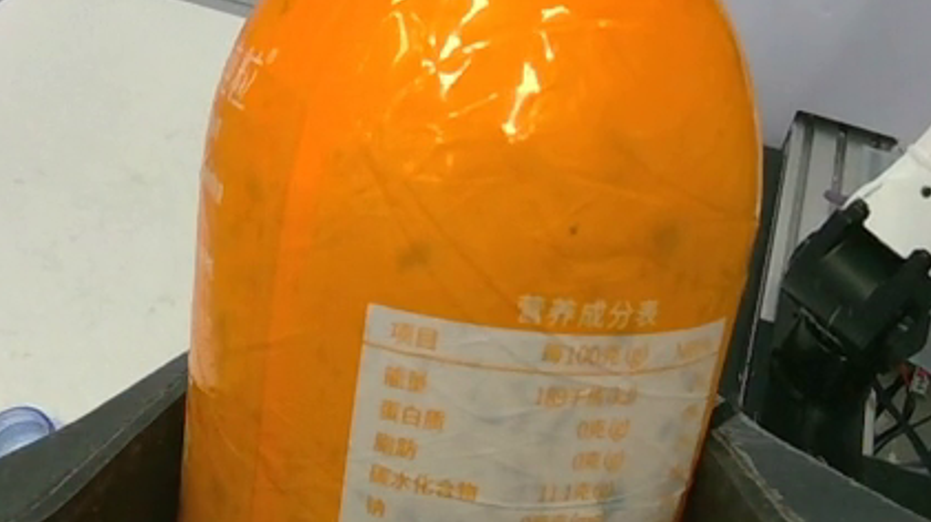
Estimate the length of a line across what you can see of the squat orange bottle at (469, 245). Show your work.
True span ≈ 5.5 cm
Edge pixels: (202, 227), (747, 264)
Span in pixels = √((747 - 202)² + (264 - 227)²) = 546 px
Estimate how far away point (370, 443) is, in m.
0.090
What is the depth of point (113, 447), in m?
0.101
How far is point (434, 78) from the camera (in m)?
0.082
